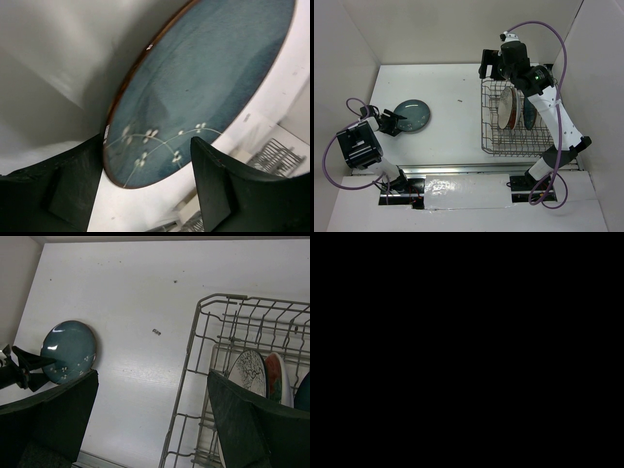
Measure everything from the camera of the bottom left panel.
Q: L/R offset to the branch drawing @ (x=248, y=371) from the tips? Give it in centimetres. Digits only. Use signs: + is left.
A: -17.2
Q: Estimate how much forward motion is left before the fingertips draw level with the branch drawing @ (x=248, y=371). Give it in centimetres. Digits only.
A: 11.8
